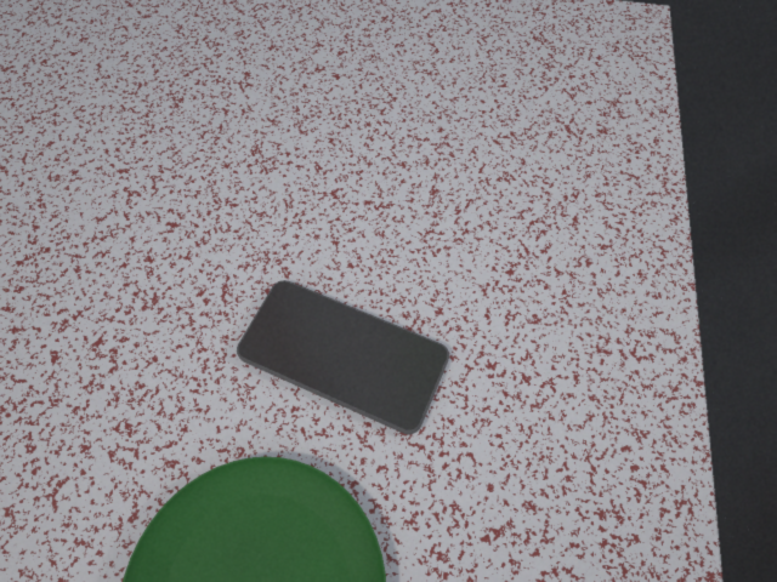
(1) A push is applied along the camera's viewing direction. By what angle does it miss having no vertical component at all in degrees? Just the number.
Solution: 64
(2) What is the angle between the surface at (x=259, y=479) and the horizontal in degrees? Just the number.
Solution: 22
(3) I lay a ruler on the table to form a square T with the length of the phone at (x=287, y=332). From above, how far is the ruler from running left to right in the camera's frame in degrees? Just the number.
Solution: 66
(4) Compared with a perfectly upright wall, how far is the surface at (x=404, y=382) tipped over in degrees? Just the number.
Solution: 90
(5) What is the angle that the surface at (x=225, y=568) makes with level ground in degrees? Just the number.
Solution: 0
